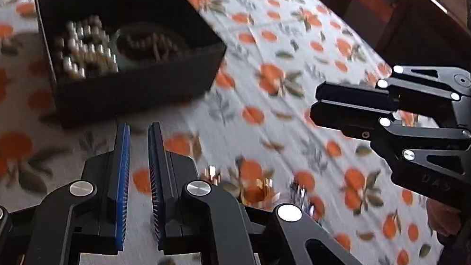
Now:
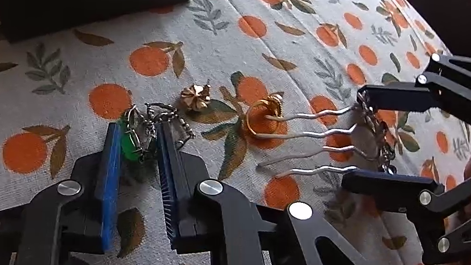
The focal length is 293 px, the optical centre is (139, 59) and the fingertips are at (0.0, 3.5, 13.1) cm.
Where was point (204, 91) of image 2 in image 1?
[216, 174]
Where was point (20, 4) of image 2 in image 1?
[79, 107]
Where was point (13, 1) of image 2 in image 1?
[74, 106]
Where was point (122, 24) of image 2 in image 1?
[152, 116]
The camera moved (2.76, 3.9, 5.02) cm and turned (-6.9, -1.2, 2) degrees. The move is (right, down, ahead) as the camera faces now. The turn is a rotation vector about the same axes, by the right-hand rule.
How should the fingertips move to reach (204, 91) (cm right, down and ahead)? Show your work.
Match in image 1: (216, 174)
Lens distortion: too large to triangulate
Estimated depth ~ 14.3 cm
Right of the camera = (x - centre x) * depth / focal length = (204 - 139) * 14.3 / 293 = 3.2 cm
Down from the camera = (y - centre y) * depth / focal length = (91 - 59) * 14.3 / 293 = 1.6 cm
From the fingertips = (right, down, depth) - fingertips = (3.2, 1.6, 14.3) - (0.0, 3.5, 13.1) = (3.2, -1.9, 1.2) cm
Between the fingers? no
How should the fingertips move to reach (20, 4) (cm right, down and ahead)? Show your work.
Match in image 1: (79, 107)
Lens distortion: too large to triangulate
Estimated depth ~ 14.4 cm
Right of the camera ~ -6.3 cm
Down from the camera ~ -2.9 cm
From the fingertips = (right, down, depth) - fingertips = (-6.3, -2.9, 14.4) - (0.0, 3.5, 13.1) = (-6.3, -6.4, 1.3) cm
Between the fingers? no
